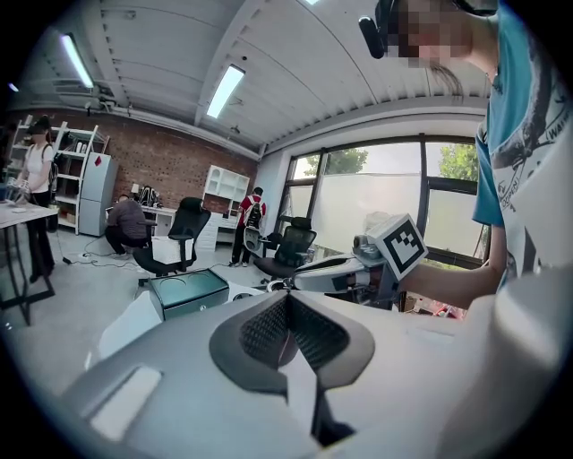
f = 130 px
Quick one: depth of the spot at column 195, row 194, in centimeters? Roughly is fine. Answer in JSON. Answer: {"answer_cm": 270}
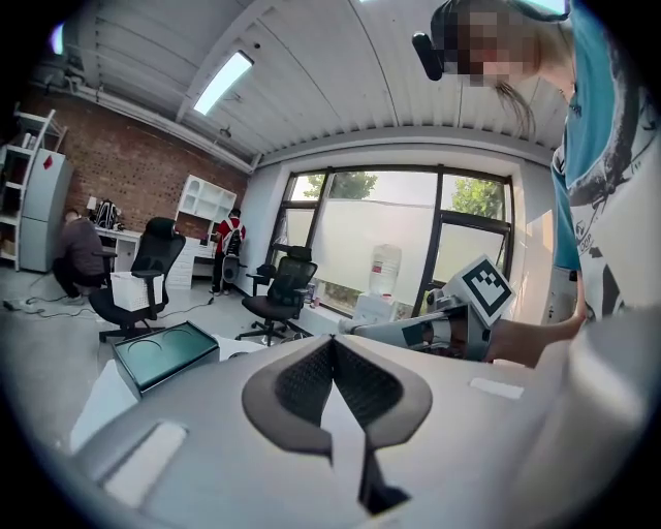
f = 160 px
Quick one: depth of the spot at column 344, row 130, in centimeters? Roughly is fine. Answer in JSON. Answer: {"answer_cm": 182}
